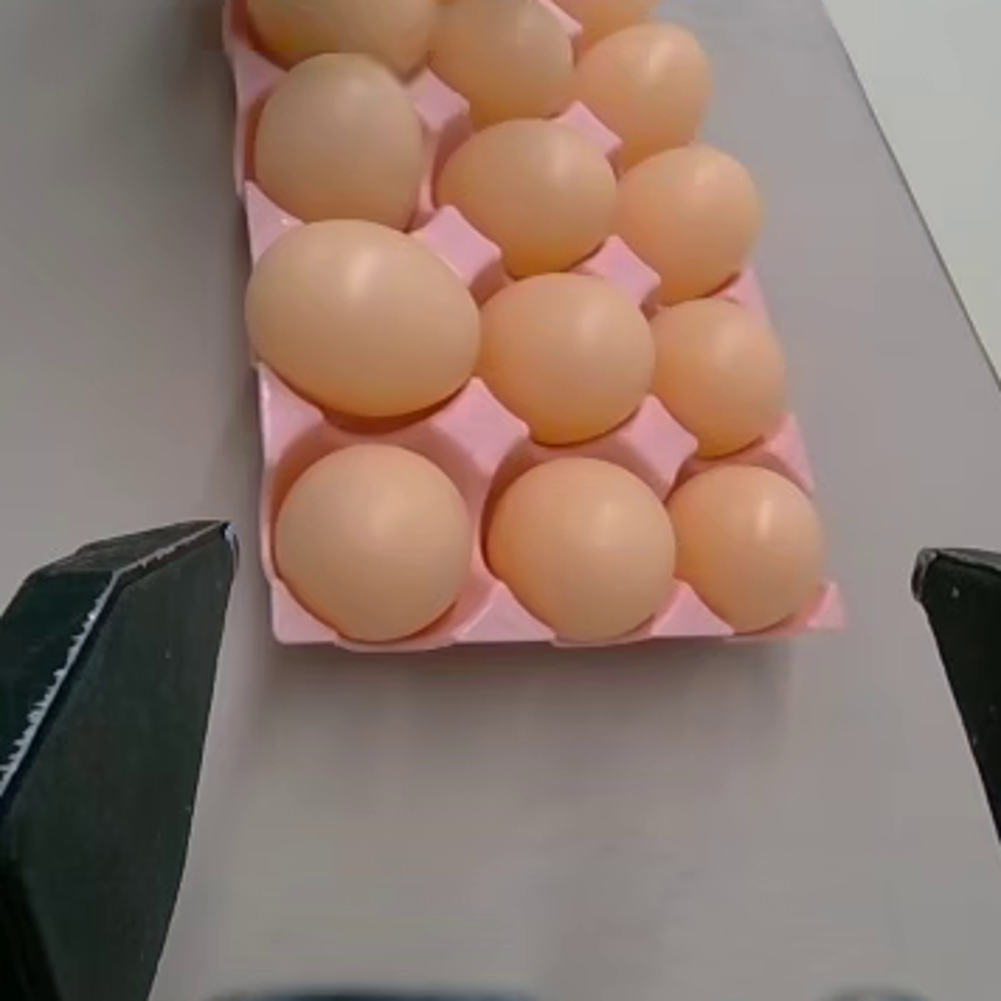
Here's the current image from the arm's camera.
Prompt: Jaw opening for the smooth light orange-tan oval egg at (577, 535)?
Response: 4.0 cm

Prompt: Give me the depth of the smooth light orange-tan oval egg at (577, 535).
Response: 22.5 cm

